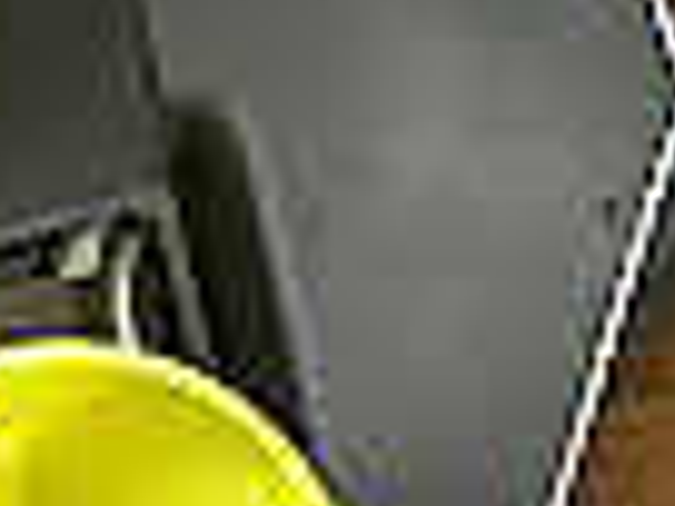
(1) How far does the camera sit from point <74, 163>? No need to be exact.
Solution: Approx. 0.49 metres.
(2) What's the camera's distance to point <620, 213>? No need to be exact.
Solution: Approx. 0.40 metres.
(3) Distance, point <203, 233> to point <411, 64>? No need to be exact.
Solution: Approx. 0.13 metres.
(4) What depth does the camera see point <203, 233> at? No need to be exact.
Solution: Approx. 0.43 metres.
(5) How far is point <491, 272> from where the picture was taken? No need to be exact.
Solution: Approx. 0.41 metres.
